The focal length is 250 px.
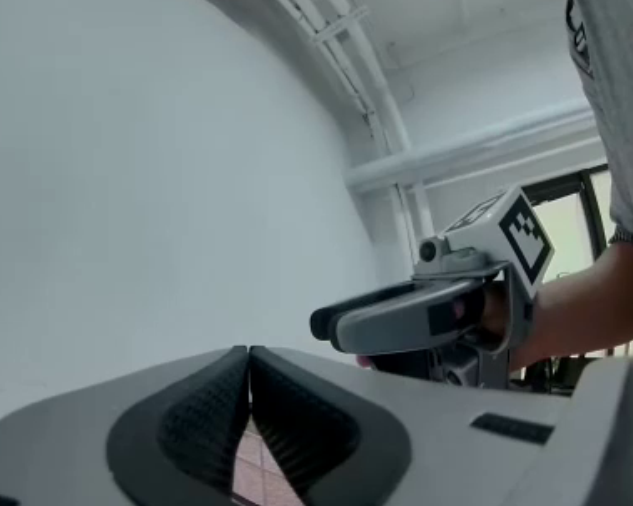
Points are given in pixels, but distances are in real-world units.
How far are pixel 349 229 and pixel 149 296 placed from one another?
55.42 inches

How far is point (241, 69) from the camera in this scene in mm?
952

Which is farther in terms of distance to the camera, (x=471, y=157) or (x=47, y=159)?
(x=471, y=157)

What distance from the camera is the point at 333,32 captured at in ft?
4.28

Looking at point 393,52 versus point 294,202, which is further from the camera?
point 393,52

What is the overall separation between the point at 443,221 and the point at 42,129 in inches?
94.71

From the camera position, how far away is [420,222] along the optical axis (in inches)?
80.04

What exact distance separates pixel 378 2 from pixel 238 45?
146.3cm

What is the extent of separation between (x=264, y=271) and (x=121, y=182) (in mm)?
555

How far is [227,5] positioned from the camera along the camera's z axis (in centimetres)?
95.1

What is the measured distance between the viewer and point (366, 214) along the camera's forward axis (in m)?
2.19

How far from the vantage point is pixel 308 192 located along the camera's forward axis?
1284mm

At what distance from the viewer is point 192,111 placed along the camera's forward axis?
670 millimetres

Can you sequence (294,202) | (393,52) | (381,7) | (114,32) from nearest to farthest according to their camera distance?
(114,32)
(294,202)
(381,7)
(393,52)

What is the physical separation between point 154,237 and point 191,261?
12.2 centimetres

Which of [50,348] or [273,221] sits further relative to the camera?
[273,221]

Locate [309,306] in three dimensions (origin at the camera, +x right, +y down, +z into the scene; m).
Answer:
(-0.025, 0.234, 1.120)

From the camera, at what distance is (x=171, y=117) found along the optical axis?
1.945 feet

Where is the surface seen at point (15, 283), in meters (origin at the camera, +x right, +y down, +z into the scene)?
(-0.495, 0.073, 0.237)

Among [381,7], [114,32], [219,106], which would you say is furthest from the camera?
[381,7]

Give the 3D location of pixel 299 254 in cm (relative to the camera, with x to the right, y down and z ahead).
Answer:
(-7.1, 0.8, 111.2)

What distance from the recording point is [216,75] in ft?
2.61

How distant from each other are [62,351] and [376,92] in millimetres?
2533
